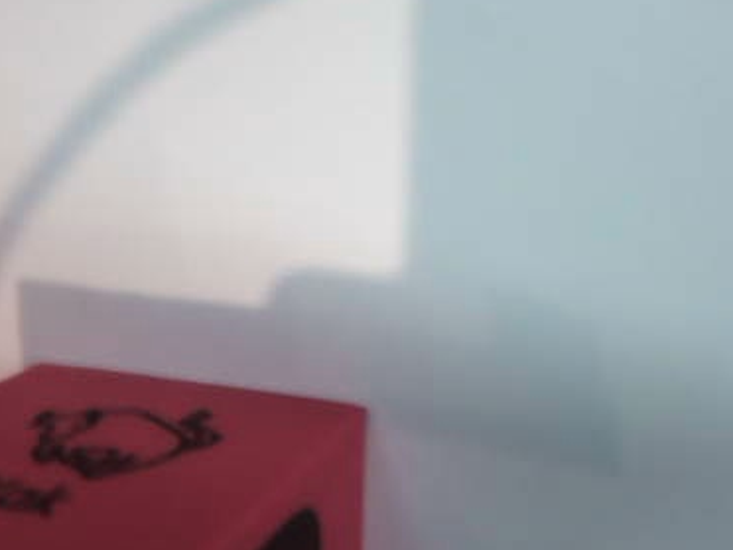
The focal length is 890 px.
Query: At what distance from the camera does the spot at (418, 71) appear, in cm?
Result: Close to 10.7 centimetres.
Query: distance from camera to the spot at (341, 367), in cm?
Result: Roughly 11.8 centimetres from the viewpoint.
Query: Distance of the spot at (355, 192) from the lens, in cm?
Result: Estimated at 11.3 centimetres.
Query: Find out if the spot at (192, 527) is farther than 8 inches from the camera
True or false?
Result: False
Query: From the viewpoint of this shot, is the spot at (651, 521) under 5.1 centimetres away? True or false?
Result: False
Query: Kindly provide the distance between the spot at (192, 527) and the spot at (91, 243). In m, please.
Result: I get 0.054 metres.
